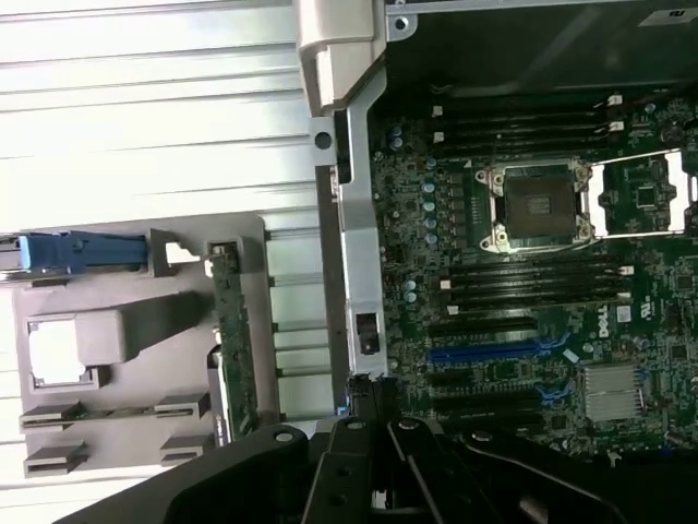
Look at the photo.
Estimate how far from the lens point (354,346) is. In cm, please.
The depth is 20 centimetres.

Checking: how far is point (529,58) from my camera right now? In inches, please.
Approximately 11 inches.

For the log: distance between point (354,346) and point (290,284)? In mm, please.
I'd say 176 millimetres.

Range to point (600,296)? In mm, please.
Estimated at 352 millimetres.

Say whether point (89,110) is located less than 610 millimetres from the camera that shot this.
Yes

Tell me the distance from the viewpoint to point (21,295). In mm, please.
359 millimetres.

